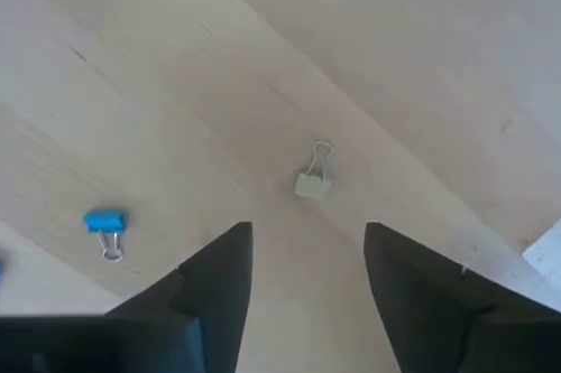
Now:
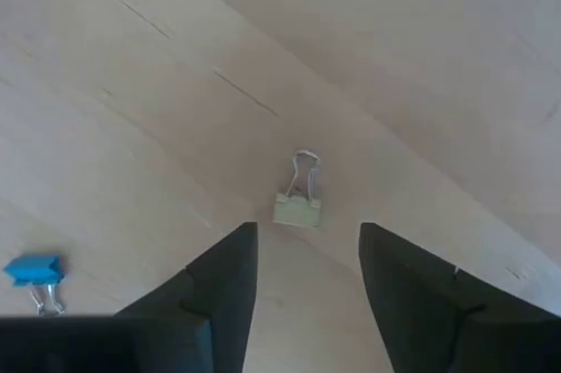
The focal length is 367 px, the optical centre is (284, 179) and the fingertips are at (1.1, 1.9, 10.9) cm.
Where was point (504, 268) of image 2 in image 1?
[465, 242]
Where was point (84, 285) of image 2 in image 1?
[141, 237]
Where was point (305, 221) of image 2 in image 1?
[319, 196]
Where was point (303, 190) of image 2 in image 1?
[319, 172]
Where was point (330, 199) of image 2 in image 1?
[339, 180]
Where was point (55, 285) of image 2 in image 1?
[119, 234]
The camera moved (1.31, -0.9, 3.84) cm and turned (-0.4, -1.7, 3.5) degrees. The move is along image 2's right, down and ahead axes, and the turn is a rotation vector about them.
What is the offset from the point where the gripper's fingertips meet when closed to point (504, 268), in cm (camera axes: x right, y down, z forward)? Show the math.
In image 1: (465, 242)
Lens distortion: small
Without the rotation = (465, 242) rotated by (0.4, 1.7, -3.5) degrees = (482, 229)
Disparity in y = 229 - 268 = -39 px
Pixels from centre = 229 - 179 = 50 px
Depth = (focal length × move down - pixels from centre × move ahead) / disparity = (367 × (-0.9) - 50 × 3.84) / (-39) = (-330.3 - 192) / (-39) = -522.3 / (-39) = 13.4 cm
Right of the camera = (x - centre x) × depth / focal length = (504 - 284) × 13.4 / 367 = 8.0 cm
Down from the camera = (y - centre y) × depth / focal length = (268 - 179) × 13.4 / 367 = 3.2 cm
From the fingertips = (right, down, depth) - fingertips = (8.0, 3.2, 13.4) - (1.1, 1.9, 10.9) = (6.9, 1.3, 2.5) cm
If I closed now, would that point be between the fingertips? no
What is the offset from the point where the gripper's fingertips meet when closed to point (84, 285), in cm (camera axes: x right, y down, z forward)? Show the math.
In image 1: (141, 237)
Lens distortion: small
Without the rotation = (141, 237) rotated by (0.4, 1.7, -3.5) degrees = (157, 242)
Disparity in x = 157 - 84 = 73 px
Pixels from centre = 157 - 284 = -127 px
Depth = (focal length × move right - pixels from centre × move ahead) / disparity = (367 × 1.31 - (-127) × 3.84) / 73 = (480.77 - (-487.68)) / 73 = 968.45 / 73 = 13.3 cm
Right of the camera = (x - centre x) × depth / focal length = (84 - 284) × 13.3 / 367 = -7.2 cm
Down from the camera = (y - centre y) × depth / focal length = (285 - 179) × 13.3 / 367 = 3.8 cm
From the fingertips = (right, down, depth) - fingertips = (-7.2, 3.8, 13.3) - (1.1, 1.9, 10.9) = (-8.3, 1.9, 2.4) cm
If I closed now, would that point be between the fingertips? no
